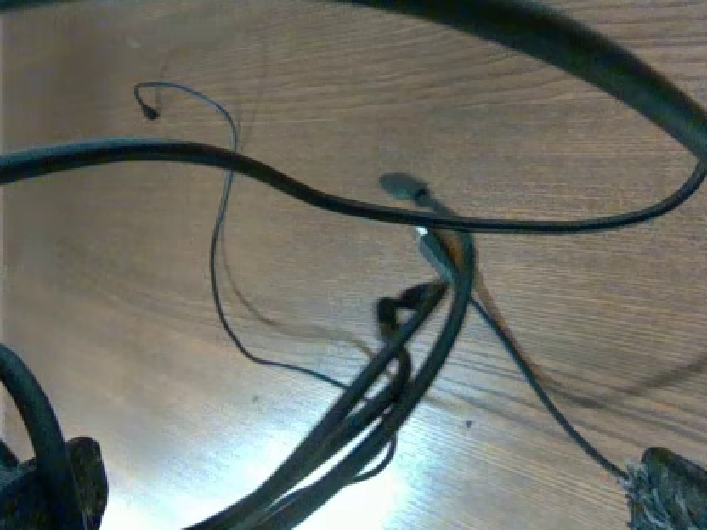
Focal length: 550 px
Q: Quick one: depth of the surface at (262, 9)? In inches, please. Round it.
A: Estimated at 16 in.
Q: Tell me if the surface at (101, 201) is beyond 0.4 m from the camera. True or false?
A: true
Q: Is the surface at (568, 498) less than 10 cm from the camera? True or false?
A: false
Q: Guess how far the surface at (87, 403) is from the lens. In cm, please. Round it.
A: 63 cm from the camera.
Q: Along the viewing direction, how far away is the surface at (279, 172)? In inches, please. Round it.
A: Roughly 15 in.
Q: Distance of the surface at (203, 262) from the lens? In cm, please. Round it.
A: About 47 cm from the camera.
